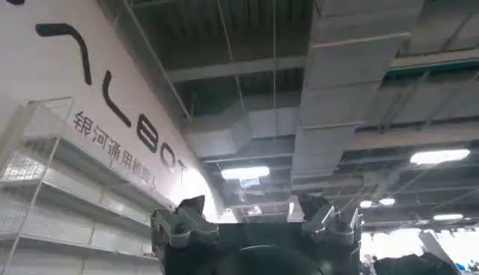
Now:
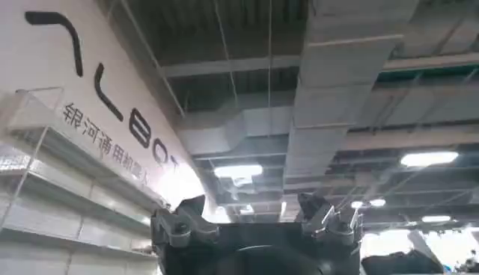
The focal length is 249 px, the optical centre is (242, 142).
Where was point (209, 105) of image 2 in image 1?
[215, 108]
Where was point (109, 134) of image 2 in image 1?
[118, 141]
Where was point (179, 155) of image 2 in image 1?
[186, 158]
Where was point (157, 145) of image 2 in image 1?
[165, 149]
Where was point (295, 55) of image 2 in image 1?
[300, 56]
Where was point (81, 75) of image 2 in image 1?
[90, 83]
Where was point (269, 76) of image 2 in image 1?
[274, 78]
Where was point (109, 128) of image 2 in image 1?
[118, 135]
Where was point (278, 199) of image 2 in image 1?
[286, 199]
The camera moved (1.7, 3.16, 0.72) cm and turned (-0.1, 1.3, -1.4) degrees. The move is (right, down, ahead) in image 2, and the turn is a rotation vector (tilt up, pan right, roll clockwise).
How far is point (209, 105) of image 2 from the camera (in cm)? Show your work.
In image 1: (215, 108)
Lens distortion: small
Corrected for the turn = (215, 108) rotated by (0.1, -1.3, 1.4) degrees = (210, 107)
Disparity in y = 107 - 105 = 2 px, too small to triangulate
Estimated depth ≈ 548.4 cm
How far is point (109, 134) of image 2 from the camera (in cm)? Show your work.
In image 1: (118, 141)
Lens distortion: small
Corrected for the turn = (118, 141) rotated by (0.1, -1.3, 1.4) degrees = (111, 137)
Disparity in y = 137 - 134 = 3 px, too small to triangulate
Estimated depth ≈ 295.9 cm
